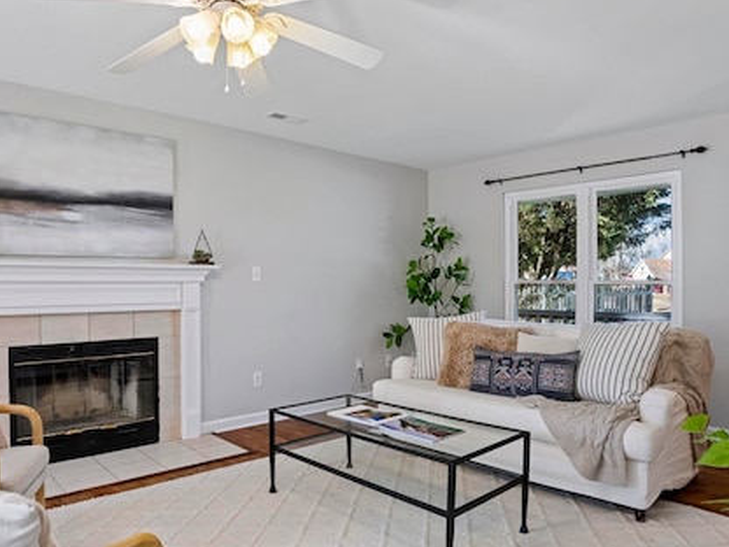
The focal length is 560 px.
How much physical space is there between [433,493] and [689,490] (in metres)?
1.48

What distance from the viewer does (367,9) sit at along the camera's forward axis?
8.50 feet

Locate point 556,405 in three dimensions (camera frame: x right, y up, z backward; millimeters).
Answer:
(1028, -721, -3086)

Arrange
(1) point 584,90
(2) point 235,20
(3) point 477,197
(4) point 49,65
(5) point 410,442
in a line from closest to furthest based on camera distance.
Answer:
(2) point 235,20, (5) point 410,442, (4) point 49,65, (1) point 584,90, (3) point 477,197

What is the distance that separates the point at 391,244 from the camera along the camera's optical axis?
5.72 m

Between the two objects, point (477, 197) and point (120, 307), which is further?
point (477, 197)

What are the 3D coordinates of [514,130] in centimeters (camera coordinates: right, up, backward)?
(117, 112, -461)

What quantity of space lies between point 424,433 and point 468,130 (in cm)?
278

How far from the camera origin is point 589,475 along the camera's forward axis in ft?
9.24

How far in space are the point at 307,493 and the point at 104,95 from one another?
111 inches

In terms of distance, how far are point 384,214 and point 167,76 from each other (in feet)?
9.07

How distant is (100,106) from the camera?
3.75 meters

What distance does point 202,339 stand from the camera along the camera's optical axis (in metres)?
4.21

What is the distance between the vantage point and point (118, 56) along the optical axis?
303 centimetres

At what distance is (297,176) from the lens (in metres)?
4.88

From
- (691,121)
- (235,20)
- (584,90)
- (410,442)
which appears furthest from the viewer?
(691,121)

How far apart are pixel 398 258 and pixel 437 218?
633mm

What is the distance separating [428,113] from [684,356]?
2.27m

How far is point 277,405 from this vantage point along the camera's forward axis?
4.66m

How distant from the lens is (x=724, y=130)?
4.29 meters

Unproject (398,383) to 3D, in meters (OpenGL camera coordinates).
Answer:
(0.23, -0.77, -3.92)

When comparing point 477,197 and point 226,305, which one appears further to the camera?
point 477,197

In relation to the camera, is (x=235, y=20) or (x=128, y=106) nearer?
(x=235, y=20)
